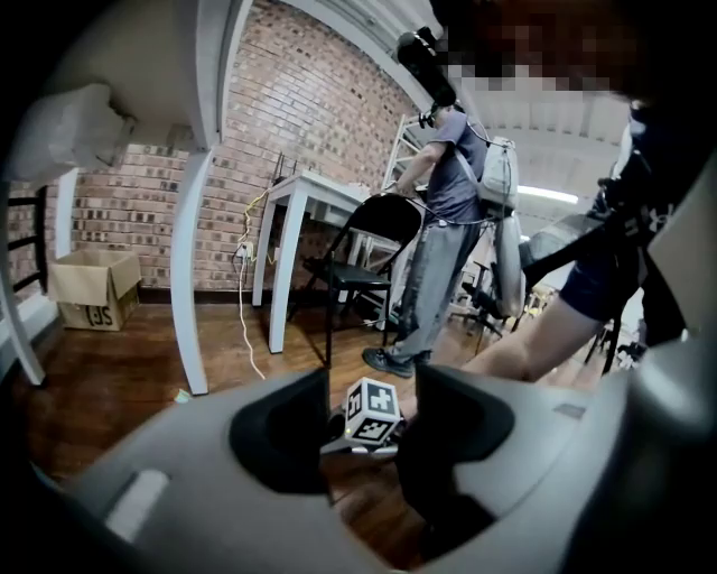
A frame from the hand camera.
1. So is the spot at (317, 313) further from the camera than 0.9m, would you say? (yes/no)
yes
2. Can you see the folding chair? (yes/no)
yes
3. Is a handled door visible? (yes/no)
no
